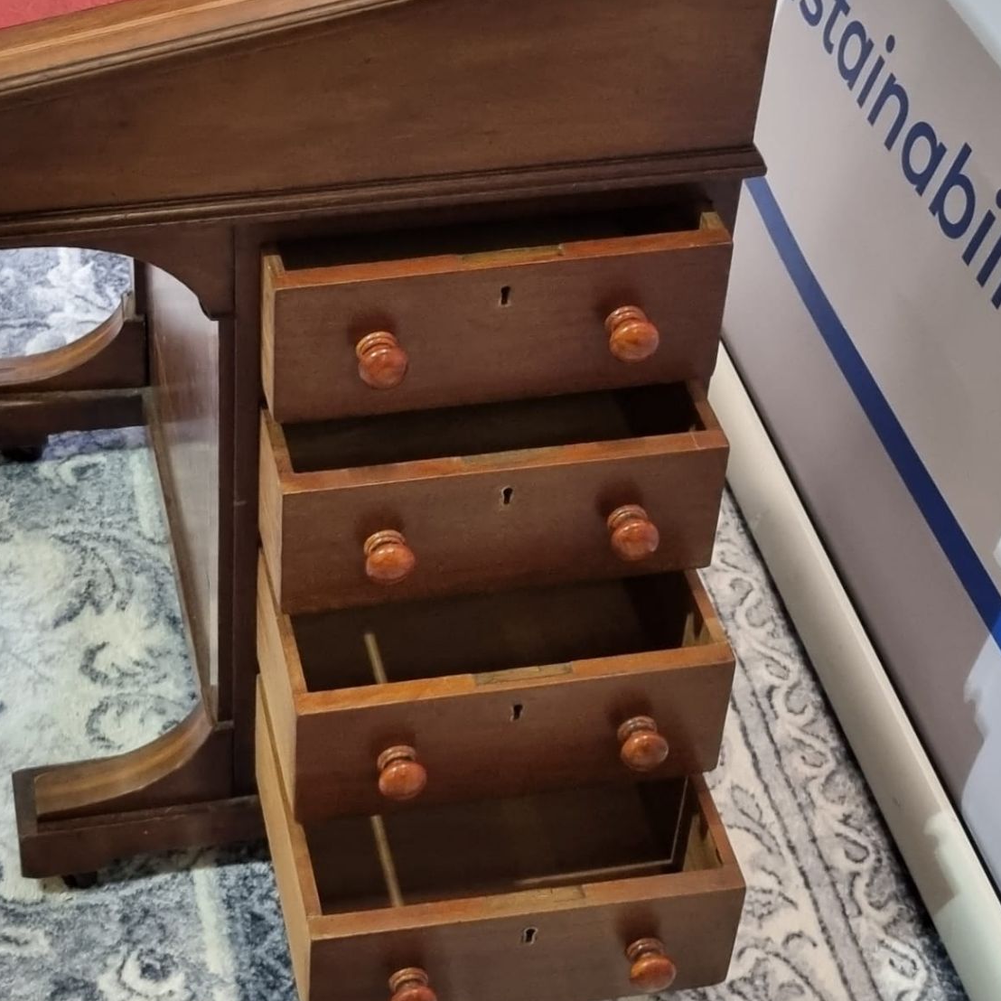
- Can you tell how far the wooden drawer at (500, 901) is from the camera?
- About 1.93 m
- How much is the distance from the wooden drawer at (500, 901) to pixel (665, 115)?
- About 0.55 m
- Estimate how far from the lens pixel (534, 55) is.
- About 1.80 m
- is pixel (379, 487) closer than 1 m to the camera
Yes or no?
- No
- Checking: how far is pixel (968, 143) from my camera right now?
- About 2.16 m
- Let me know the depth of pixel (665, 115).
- About 1.85 m
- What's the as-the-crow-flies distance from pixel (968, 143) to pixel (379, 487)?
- About 0.59 m
